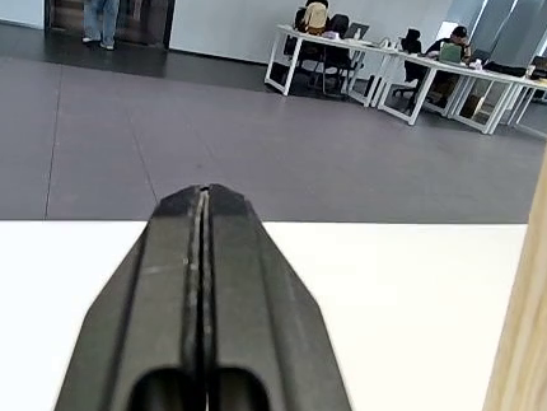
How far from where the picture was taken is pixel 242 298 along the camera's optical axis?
62mm

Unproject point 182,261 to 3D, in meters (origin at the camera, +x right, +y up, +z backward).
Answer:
(-0.016, -0.010, -0.065)

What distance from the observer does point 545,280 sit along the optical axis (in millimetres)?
125

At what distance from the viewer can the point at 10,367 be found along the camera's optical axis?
23.6 centimetres

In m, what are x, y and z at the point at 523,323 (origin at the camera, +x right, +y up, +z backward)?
(0.078, -0.037, -0.134)

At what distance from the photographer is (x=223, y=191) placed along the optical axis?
0.082m

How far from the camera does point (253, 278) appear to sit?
65 mm

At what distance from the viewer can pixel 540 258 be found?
0.409 ft

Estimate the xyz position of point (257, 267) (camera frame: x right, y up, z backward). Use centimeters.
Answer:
(-0.3, -1.1, -6.6)

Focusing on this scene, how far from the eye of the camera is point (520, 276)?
131 mm

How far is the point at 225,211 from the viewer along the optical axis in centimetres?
7.7

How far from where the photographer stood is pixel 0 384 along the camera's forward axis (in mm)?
225
